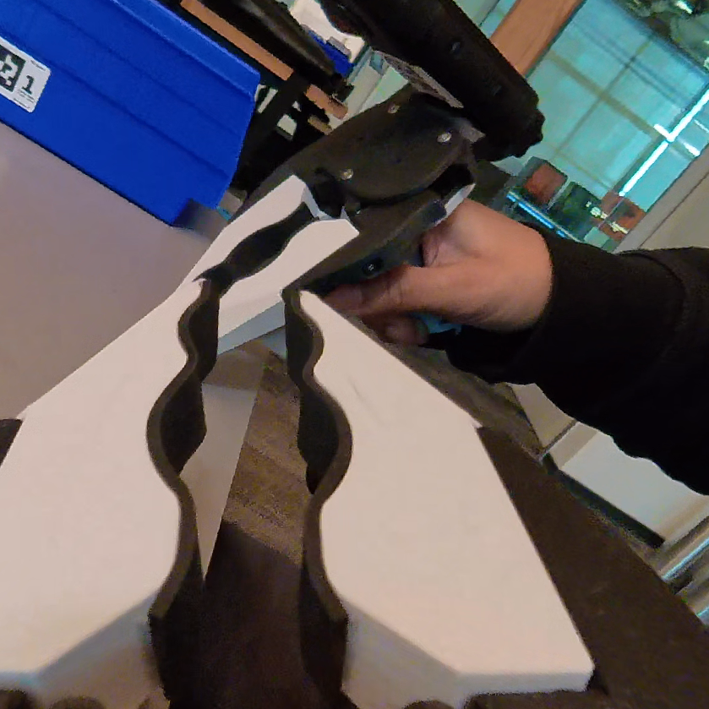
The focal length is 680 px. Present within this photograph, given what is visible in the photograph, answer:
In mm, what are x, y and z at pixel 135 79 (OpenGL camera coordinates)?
(-135, 168, -400)

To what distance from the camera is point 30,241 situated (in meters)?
0.308

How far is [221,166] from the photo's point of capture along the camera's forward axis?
0.432 meters

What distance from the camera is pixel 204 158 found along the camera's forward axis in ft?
1.404

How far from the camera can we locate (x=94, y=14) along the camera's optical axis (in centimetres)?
38.0

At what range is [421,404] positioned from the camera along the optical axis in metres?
0.101

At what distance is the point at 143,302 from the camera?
33.3cm

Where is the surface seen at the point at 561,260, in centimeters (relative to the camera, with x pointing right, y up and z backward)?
(9.3, 4.4, -33.3)

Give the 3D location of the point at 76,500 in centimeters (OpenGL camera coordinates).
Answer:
(-3.4, -1.8, -7.8)

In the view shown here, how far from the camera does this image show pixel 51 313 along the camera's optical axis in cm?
27.1

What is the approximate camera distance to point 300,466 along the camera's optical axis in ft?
1.079

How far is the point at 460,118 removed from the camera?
0.284 meters
